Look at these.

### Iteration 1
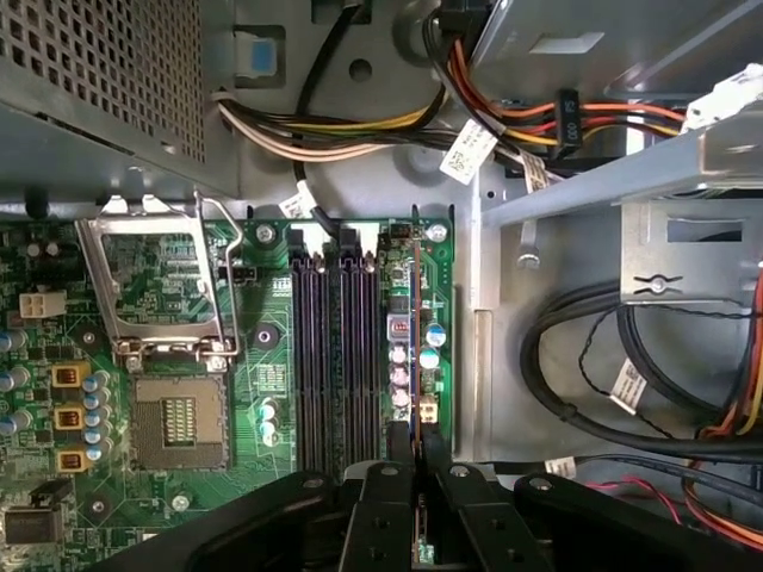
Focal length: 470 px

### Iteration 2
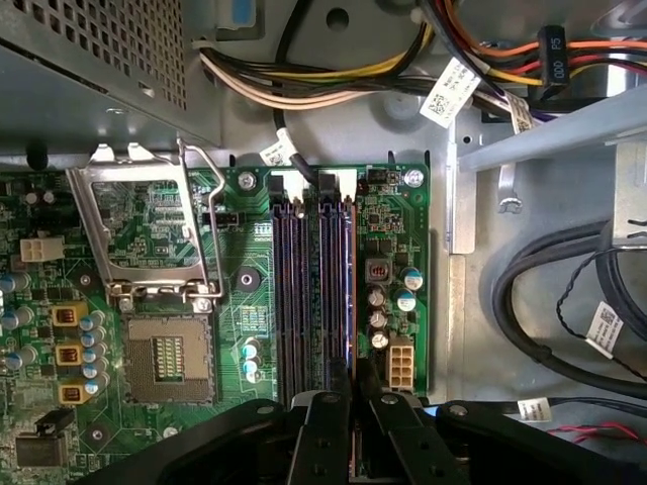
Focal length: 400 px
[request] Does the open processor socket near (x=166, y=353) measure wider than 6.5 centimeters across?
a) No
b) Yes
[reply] a)
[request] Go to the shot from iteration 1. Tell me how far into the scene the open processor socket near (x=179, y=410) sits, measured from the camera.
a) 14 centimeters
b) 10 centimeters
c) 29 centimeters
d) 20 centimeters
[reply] d)
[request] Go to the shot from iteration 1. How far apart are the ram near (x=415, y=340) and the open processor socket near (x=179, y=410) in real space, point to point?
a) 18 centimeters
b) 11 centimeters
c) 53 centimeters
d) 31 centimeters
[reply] b)
